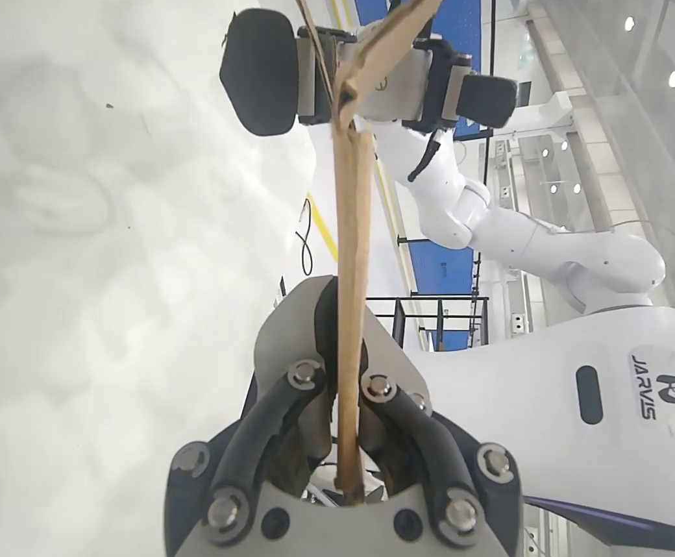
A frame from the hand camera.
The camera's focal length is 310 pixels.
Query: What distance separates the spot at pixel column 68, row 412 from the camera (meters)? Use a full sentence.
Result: The spot at pixel column 68, row 412 sits 0.227 m from the camera.
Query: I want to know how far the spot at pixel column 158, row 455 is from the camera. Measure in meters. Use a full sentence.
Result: Measured from the camera, the spot at pixel column 158, row 455 is 0.302 m away.
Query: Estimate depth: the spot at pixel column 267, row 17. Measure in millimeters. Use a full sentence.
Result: The spot at pixel column 267, row 17 sits 158 mm from the camera.
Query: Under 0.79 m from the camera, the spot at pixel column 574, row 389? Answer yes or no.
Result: yes
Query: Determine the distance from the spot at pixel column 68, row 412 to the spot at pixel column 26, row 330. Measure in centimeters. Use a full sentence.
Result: A string stretched from the spot at pixel column 68, row 412 to the spot at pixel column 26, row 330 would measure 7.1 cm.
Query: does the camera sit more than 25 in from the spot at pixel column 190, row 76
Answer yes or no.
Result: no
